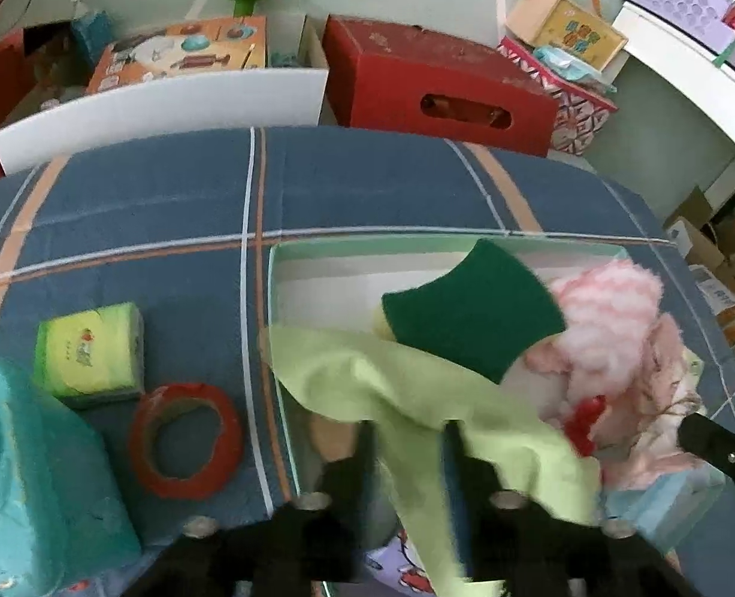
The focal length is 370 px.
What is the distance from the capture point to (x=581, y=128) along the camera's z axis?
23.00 inches

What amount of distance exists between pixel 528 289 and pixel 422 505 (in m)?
0.137

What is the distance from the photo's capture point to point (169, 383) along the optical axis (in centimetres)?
16.7

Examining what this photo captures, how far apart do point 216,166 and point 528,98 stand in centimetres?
44.9

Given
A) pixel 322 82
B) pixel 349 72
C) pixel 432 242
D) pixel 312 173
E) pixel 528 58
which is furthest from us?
pixel 528 58

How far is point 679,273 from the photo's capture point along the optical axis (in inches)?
13.33

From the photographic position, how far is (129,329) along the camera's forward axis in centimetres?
15.7

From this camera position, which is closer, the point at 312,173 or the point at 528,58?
the point at 312,173

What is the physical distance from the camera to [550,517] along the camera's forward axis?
0.063 meters

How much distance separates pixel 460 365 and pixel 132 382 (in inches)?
6.23

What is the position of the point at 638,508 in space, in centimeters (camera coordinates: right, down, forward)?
(16.1, 12.3, 14.8)

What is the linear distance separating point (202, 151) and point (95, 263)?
0.135 meters

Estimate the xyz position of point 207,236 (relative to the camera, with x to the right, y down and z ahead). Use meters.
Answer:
(-0.105, -0.042, 0.224)

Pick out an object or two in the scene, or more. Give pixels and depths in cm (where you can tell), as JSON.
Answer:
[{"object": "small green tissue pack", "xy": [89, 354], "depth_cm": 14.3}, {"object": "teal packet", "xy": [5, 483]}, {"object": "light green cloth", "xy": [407, 393], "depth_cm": 14.7}, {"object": "red carton", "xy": [436, 88], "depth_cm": 42.1}, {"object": "red tape ring", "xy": [185, 441]}, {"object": "pink fluffy cloth", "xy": [610, 309], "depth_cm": 18.9}]

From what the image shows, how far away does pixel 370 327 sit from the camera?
0.674 ft

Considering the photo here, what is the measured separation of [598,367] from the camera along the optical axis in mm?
171

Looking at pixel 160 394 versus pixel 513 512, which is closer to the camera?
pixel 513 512

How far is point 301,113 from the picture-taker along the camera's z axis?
0.360 metres
